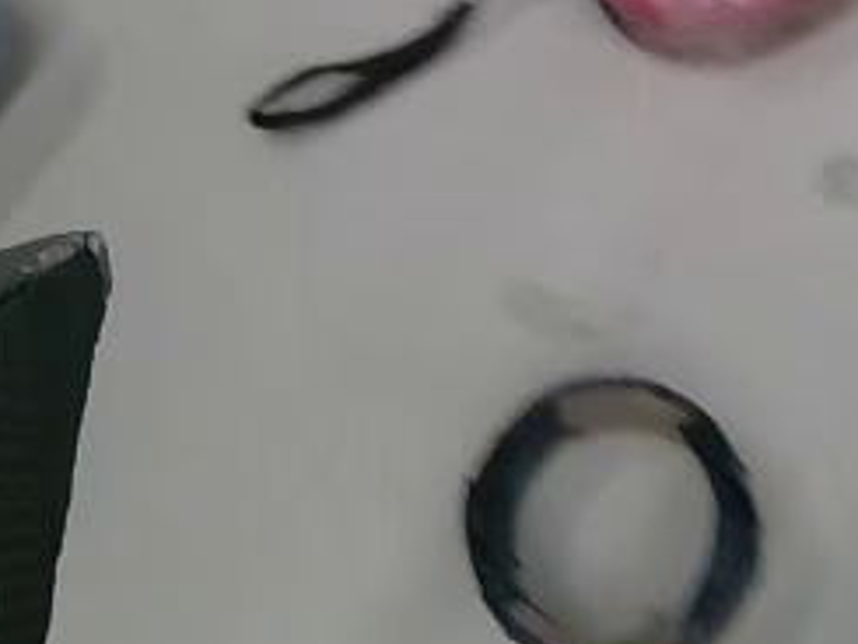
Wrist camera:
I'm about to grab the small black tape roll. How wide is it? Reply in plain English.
Looks like 1.7 in.
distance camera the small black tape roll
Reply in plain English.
Somewhere near 8.4 in.
